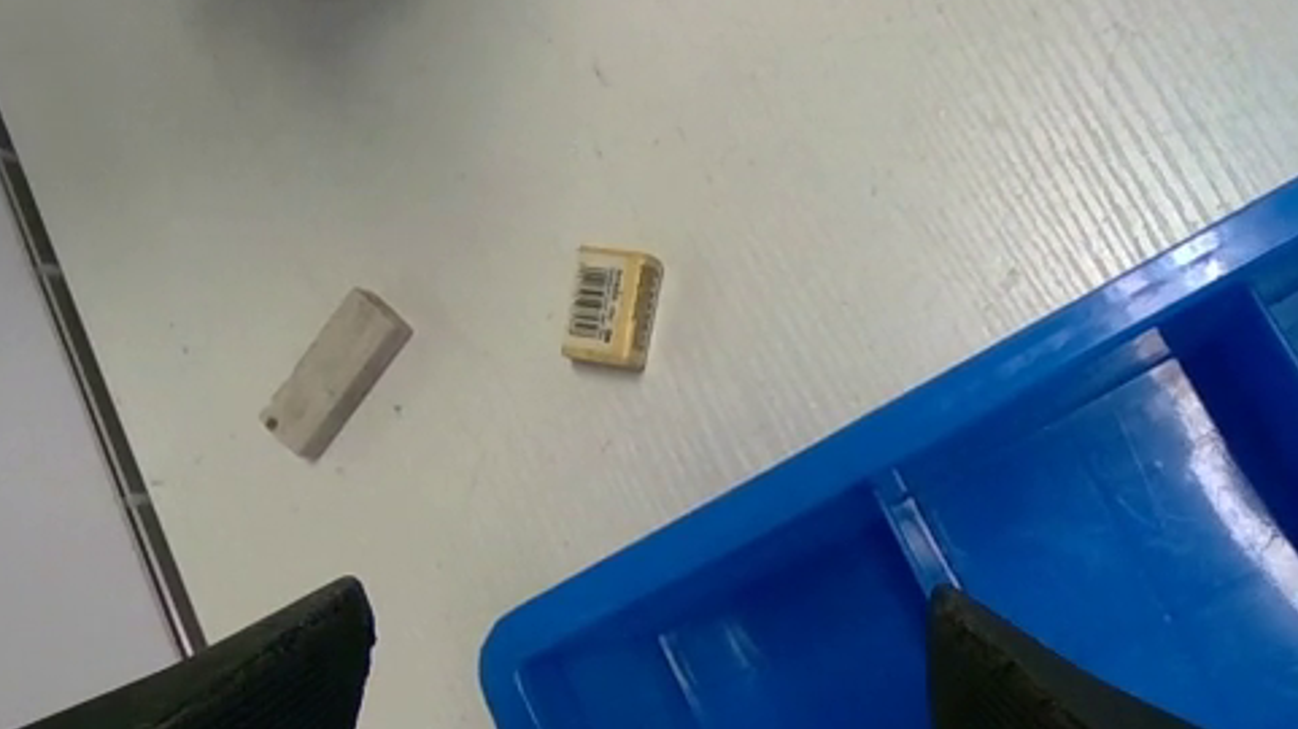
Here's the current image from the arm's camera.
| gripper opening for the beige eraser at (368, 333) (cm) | 2.4 |
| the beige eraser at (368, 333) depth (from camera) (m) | 0.327 |
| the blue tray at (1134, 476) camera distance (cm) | 26.0 |
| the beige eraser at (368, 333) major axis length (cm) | 5.5 |
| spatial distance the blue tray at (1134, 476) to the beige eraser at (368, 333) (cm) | 22.4 |
